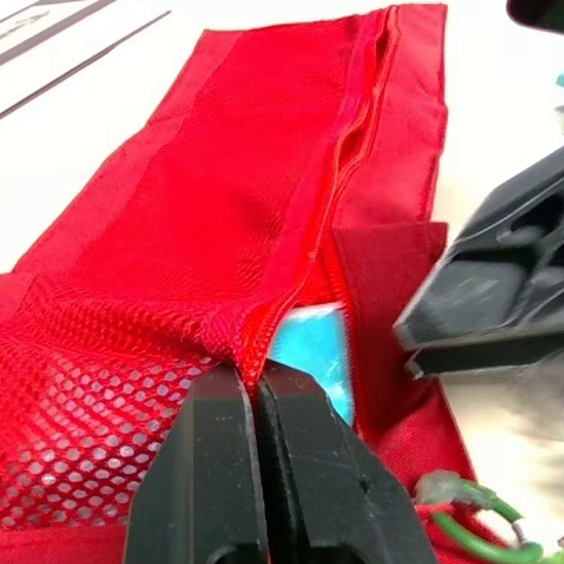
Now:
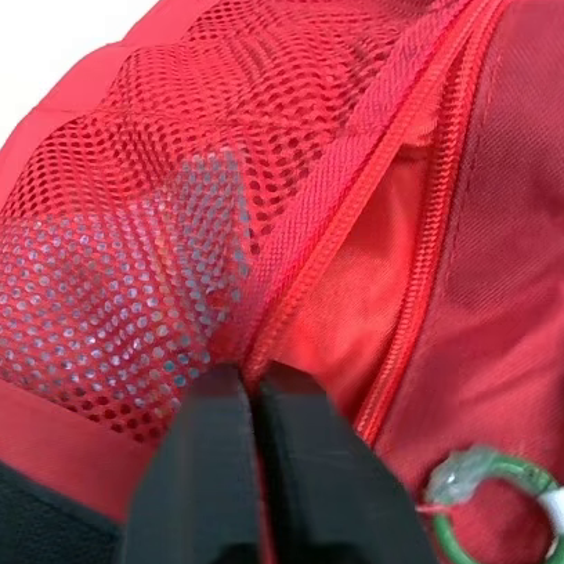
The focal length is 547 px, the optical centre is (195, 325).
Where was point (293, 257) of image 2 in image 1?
moved
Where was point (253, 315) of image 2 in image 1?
moved
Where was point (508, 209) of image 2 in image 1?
out of view
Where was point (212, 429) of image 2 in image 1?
on the gripper
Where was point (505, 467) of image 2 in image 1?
moved
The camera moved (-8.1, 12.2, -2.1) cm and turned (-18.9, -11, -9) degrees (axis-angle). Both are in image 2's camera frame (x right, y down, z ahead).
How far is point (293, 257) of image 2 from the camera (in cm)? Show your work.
In image 1: it moved, so can't triangulate
Estimated depth ≈ 9.8 cm
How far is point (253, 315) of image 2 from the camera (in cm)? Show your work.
In image 1: it moved, so can't triangulate
Estimated depth ≈ 9.7 cm
